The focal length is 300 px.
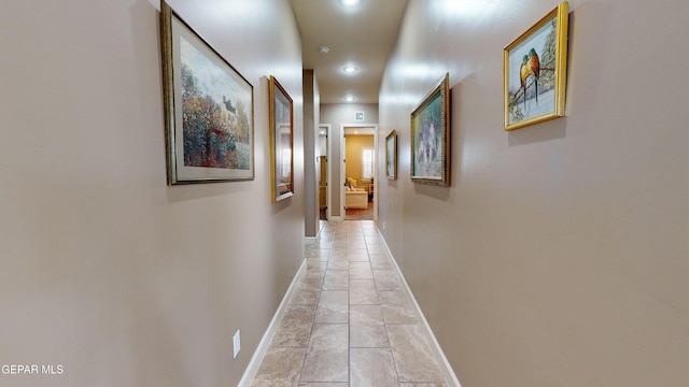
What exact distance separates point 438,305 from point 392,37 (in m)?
3.18

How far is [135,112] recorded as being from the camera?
0.80 metres

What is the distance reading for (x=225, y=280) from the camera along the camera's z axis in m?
1.40

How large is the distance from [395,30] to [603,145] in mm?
3323

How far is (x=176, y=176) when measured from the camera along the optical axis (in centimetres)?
95

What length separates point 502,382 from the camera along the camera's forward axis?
112 cm

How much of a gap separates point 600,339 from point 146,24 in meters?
1.45

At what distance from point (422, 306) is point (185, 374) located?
67.7 inches

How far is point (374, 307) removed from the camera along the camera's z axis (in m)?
2.67

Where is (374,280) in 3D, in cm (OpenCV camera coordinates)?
(34, 99, 336)

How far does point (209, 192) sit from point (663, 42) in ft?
4.49

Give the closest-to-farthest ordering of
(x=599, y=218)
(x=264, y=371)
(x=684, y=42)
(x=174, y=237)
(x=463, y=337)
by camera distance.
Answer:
(x=684, y=42) → (x=599, y=218) → (x=174, y=237) → (x=463, y=337) → (x=264, y=371)

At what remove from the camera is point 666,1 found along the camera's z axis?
556 mm

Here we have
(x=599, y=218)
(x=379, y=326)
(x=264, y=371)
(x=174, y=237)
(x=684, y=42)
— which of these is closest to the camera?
(x=684, y=42)

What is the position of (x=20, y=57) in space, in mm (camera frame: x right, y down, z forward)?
(-579, -244, 528)

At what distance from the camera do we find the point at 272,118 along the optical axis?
2.11 m

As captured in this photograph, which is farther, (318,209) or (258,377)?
(318,209)

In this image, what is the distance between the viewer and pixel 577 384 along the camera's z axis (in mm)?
769

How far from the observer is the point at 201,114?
3.64 ft

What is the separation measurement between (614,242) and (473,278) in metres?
0.77

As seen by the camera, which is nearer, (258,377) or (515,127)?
(515,127)

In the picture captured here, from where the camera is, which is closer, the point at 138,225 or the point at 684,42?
the point at 684,42

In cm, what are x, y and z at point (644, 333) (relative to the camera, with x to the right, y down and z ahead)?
(61, 29, 60)
